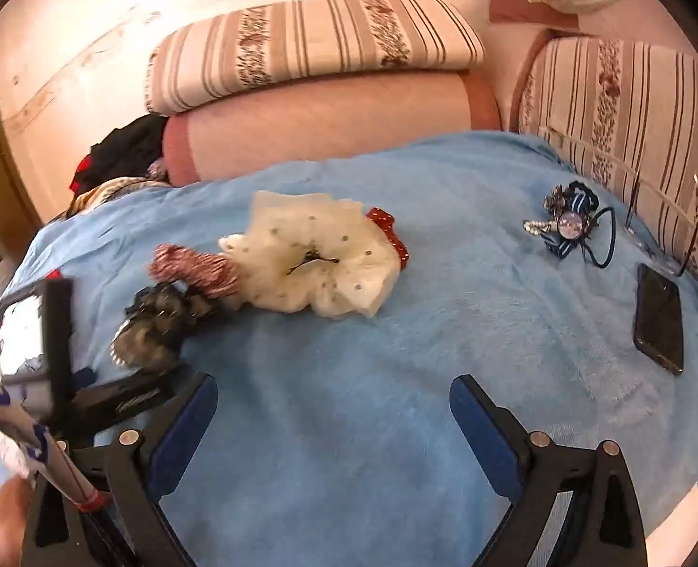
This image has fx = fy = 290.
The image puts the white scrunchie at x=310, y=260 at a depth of 233 mm.
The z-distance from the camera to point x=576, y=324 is 194 mm.
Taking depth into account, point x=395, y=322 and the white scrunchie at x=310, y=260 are 85 mm apart.
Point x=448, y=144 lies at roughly 529 mm from the camera.
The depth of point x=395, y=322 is 236 mm.
